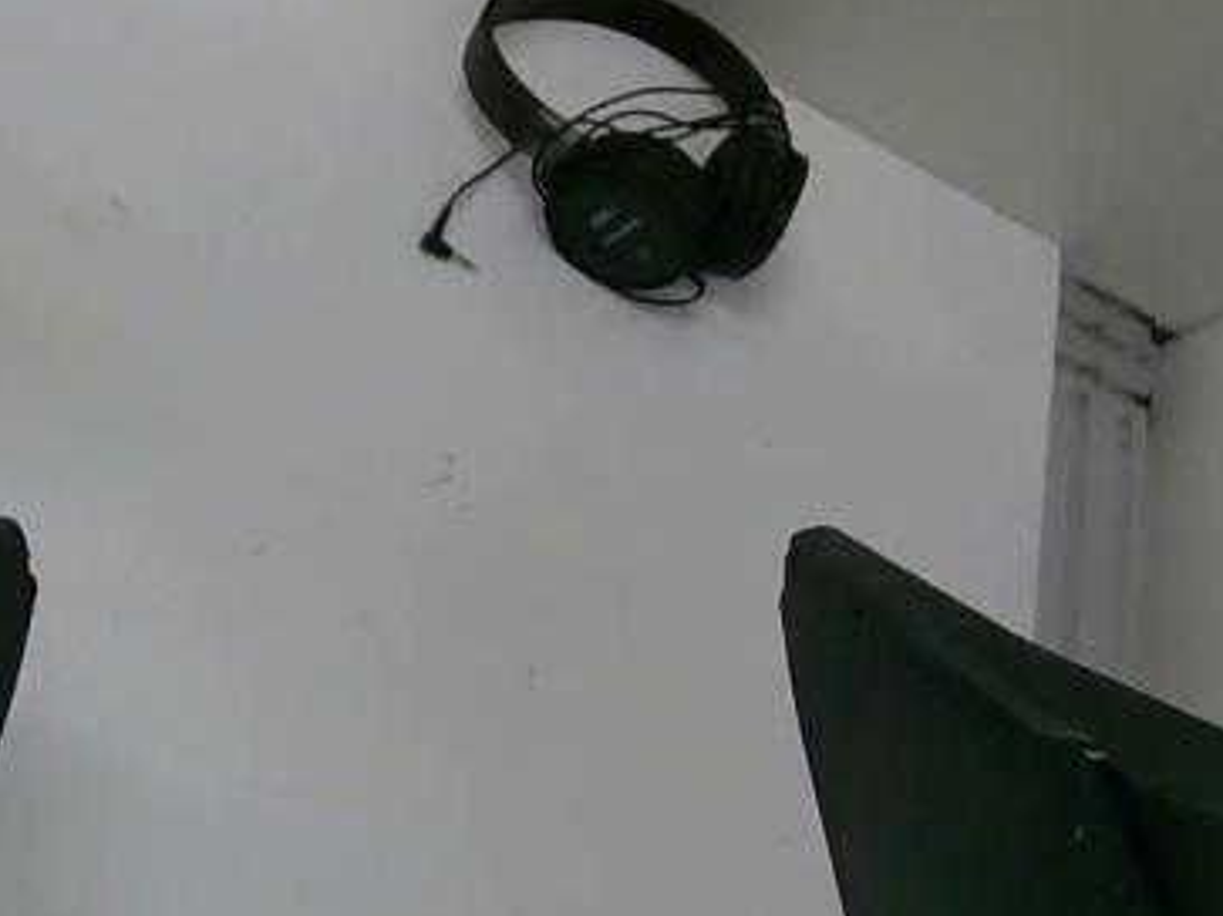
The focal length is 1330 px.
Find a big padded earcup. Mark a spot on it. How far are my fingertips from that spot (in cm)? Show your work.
Where the fingertips would meet: at (398, 554), depth ≈ 14.9 cm
Big padded earcup: at (628, 193), depth ≈ 56.5 cm
Ahead = object depth - fingertip depth = 56.5 - 14.9 = 41.6 cm
Right of the fingertips ≈ 8.1 cm
Down from the fingertips ≈ -10.0 cm
Total distance = √(ahead² + right² + down²) = √(41.6² + 8.1² + (-10.0)²) = 43.5 cm
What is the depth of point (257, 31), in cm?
59.1
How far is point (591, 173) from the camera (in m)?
0.567
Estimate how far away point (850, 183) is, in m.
0.692
